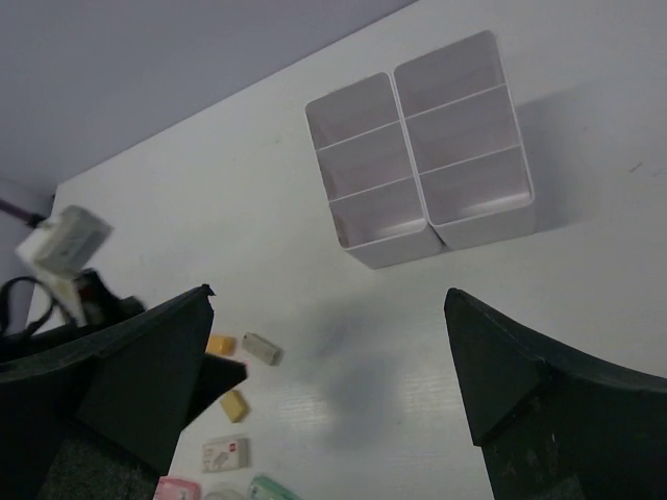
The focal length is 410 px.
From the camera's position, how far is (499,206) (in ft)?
1.420

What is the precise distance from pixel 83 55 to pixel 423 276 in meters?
0.603

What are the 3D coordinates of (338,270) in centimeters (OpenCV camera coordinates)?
(-0.5, 2.8, 49.5)

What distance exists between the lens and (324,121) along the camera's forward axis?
441 mm

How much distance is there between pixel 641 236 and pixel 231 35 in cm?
59.1

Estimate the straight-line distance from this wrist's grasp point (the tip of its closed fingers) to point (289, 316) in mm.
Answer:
365

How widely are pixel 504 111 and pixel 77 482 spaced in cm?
40.0

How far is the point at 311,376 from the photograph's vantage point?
46.2 centimetres

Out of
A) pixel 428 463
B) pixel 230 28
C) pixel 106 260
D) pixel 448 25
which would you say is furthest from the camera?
pixel 106 260

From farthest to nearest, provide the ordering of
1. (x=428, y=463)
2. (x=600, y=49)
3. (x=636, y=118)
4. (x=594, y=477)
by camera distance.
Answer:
(x=600, y=49)
(x=636, y=118)
(x=428, y=463)
(x=594, y=477)

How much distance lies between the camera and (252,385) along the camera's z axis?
1.611ft

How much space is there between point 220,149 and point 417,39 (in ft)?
1.148

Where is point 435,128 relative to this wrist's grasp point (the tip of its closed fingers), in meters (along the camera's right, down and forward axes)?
(0.096, -0.134, 0.249)

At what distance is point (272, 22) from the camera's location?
1.975 ft

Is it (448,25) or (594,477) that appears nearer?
(594,477)

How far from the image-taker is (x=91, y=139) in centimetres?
76.9

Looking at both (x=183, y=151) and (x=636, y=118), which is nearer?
(x=636, y=118)

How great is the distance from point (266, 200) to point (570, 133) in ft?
1.276

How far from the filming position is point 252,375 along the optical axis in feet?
1.627

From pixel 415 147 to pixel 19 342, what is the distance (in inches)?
13.62

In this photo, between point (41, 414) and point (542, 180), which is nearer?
point (41, 414)

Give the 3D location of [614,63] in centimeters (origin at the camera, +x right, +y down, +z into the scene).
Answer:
(29.1, -19.7, 43.3)

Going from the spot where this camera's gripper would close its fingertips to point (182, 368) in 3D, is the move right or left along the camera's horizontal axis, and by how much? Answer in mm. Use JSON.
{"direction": "left", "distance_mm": 43}

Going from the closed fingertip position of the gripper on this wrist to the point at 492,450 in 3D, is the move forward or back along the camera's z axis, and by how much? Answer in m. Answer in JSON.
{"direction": "back", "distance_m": 0.046}

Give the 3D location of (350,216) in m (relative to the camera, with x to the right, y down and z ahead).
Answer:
(0.009, -0.033, 0.445)

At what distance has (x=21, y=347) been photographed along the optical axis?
25.7cm

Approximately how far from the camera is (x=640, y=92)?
1.347 feet
